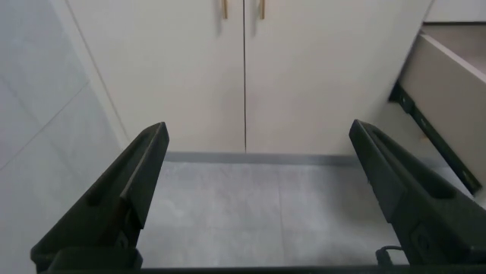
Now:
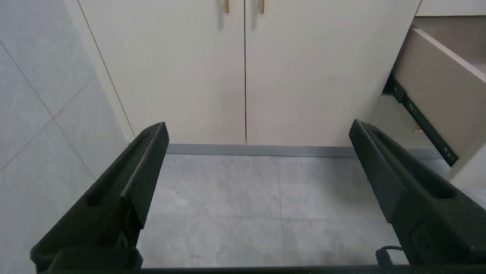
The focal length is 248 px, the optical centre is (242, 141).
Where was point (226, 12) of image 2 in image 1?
[224, 18]
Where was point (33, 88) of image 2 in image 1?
[20, 98]
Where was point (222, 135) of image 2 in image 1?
[220, 143]
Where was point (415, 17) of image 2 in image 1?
[424, 22]
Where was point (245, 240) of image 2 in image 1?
[245, 253]
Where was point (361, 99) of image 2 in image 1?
[365, 107]
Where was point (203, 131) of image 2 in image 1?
[201, 139]
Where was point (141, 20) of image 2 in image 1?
[136, 25]
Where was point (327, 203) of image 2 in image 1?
[330, 214]
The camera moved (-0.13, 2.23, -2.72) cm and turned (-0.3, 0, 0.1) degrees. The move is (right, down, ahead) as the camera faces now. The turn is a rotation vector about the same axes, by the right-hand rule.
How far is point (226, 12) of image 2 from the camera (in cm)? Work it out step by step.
In image 1: (224, 18)
Lens distortion: small
Corrected for the turn = (224, 18) rotated by (0.3, 0, -0.1) degrees = (224, 16)
Shift in y = 16 - 12 = 4 px, too small to triangulate
Depth by eye ≈ 51.6 cm
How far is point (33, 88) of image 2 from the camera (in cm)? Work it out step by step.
In image 1: (20, 98)
Lens distortion: too large to triangulate
Depth by eye ≈ 47.1 cm
